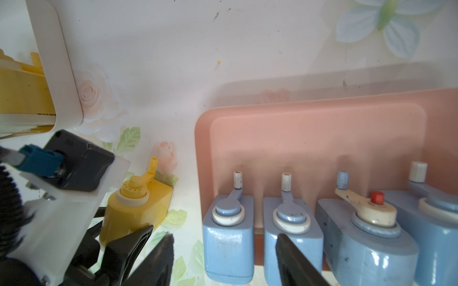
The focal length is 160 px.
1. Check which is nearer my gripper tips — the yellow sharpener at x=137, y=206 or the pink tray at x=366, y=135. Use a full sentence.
Measured against the yellow sharpener at x=137, y=206 and the pink tray, the gripper tips sit closer to the yellow sharpener.
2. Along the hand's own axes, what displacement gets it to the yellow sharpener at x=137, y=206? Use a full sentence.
The gripper should go 0.101 m left, 0.049 m down and 0.073 m forward.
